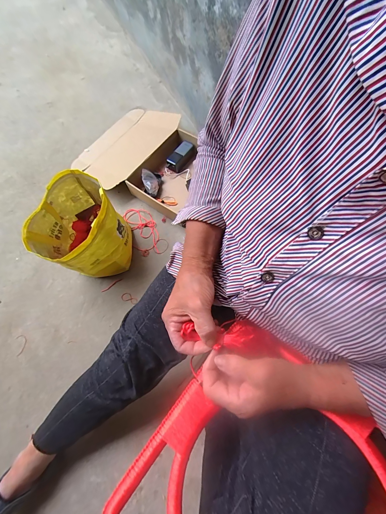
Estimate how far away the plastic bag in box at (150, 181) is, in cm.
89.0
